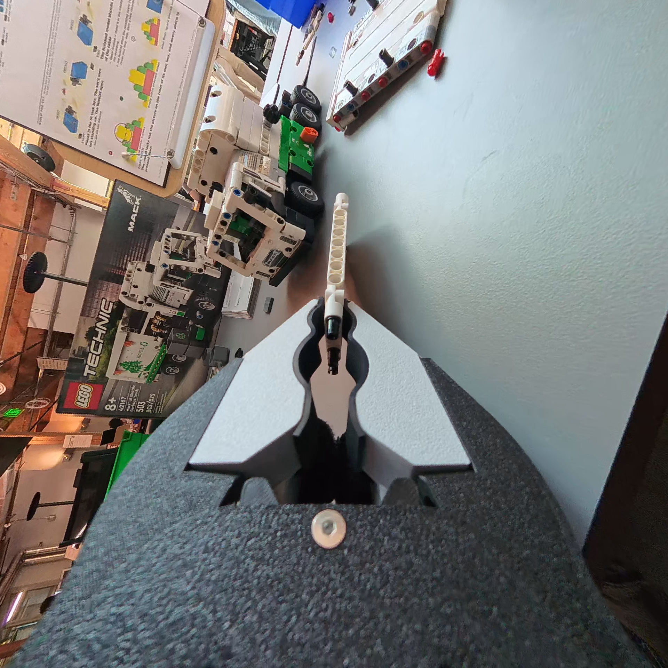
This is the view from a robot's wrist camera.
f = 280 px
Can you tell how far pixel <589, 65> is from the camera? Measure in mm.
About 88 mm.

Does pixel <440, 65> appear closer to the camera than pixel <101, 84> in this picture? (Y/N)
Y.

If you stretched a string from pixel <122, 68> straight to pixel <27, 529>, how long would it be? Measure in mm.
About 7558 mm.

How far is pixel <589, 65> located from pixel <440, 65>? Measure in mm.
About 86 mm.

Which lies at a shorter distance from the camera: pixel <308, 113> or pixel <140, 96>?
Pixel <308, 113>.

checking depth order, pixel <27, 529> or pixel <122, 68> nearer the camera?
Pixel <122, 68>.

Checking: how far is pixel <140, 96> from pixel <101, 84>? Measure in mm.
About 66 mm.

